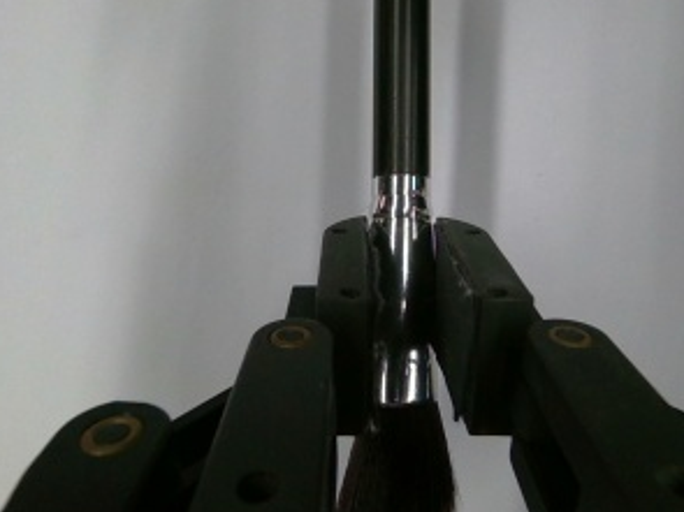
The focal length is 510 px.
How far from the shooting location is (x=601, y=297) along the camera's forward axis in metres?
0.142

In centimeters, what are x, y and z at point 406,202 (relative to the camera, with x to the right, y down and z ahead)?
(1.2, -0.9, 8.9)

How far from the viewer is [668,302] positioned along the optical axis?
0.458ft

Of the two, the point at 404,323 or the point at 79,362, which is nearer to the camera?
the point at 404,323

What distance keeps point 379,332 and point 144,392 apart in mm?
95

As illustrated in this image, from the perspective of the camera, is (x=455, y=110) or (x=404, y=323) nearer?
(x=404, y=323)

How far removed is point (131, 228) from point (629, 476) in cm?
14.8

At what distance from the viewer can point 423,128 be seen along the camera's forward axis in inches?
3.59

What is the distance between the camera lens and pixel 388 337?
8.9 cm

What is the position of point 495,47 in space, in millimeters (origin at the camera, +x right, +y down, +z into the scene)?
(47, -64, 152)

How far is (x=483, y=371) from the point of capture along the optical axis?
73 mm

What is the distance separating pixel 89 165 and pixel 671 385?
0.612 feet

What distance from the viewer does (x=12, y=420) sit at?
156mm

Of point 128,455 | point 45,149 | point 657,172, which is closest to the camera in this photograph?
point 128,455

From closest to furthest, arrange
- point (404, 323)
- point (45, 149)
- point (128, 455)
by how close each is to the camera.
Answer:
point (128, 455) → point (404, 323) → point (45, 149)

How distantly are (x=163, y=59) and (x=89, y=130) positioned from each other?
3.3cm

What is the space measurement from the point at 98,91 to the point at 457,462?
6.23 inches

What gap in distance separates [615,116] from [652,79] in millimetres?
16

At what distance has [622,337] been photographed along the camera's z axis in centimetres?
14.0

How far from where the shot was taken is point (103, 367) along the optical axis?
155 mm

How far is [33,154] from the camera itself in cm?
16.4

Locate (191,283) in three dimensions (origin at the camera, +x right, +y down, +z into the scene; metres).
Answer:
(-0.045, 0.008, 0.155)

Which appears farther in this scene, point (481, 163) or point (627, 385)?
point (481, 163)
